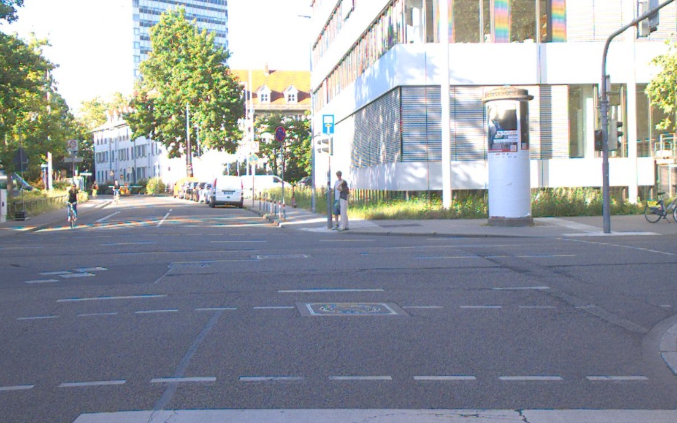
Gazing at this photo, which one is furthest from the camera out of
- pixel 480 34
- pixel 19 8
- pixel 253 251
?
pixel 480 34

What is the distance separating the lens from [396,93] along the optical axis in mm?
43268

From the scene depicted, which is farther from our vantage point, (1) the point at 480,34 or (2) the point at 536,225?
(1) the point at 480,34

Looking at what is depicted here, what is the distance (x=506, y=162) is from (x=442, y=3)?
9.36 meters

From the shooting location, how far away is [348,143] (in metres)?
62.4

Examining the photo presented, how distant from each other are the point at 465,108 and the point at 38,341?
33881 mm

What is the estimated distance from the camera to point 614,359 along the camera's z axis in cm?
868

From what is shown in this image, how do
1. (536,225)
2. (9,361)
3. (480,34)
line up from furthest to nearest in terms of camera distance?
(480,34)
(536,225)
(9,361)

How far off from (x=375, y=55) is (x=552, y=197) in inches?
672

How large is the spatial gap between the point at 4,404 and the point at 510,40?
37.8 meters

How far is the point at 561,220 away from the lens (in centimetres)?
3238

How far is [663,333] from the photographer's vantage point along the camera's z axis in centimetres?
1014

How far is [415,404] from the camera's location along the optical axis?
6.96 m

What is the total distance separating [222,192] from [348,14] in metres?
13.1

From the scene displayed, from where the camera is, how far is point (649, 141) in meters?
43.5

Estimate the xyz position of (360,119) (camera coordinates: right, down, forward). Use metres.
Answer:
(1.24, -4.93, 55.64)

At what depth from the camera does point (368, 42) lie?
52020 mm

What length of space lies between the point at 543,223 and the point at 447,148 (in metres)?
7.84

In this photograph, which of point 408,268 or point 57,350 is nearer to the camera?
point 57,350

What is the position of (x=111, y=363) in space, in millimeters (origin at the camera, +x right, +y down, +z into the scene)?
(-1972, 1259, 8679)

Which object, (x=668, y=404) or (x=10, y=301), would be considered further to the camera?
(x=10, y=301)

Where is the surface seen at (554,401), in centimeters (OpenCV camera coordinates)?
(156, 131, 718)

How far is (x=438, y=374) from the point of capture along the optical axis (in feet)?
26.1
